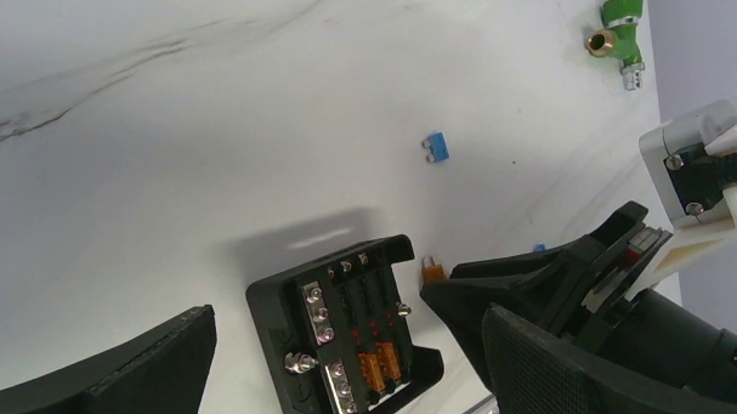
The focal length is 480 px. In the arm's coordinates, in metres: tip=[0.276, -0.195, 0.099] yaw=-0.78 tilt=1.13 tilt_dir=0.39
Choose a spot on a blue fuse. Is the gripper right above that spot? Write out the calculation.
Blue fuse: at (434, 143)
Spot straight below the gripper: (208, 310)
Offset right in the image ~ 0.154 m
Offset up in the image ~ 0.113 m
Image right, in the arm's axes = (cos(yaw), sin(yaw)) = (cos(-0.78), sin(-0.78)) = (0.711, -0.703)
Image up, in the arm's axes = (-sin(yaw), cos(yaw)) = (0.703, 0.711)
Move = offset right * image right + offset up * image up = 0.154 * (0.711, -0.703) + 0.113 * (0.703, 0.711) = (0.189, -0.028) m
Target = tip + move = (0.276, -0.195) + (0.189, -0.028) = (0.465, -0.223) m
Length of the move = sqrt(0.189**2 + (-0.028)**2) = 0.191 m
Lined up (within 0.02 m)? 0.191 >= 0.02, so no
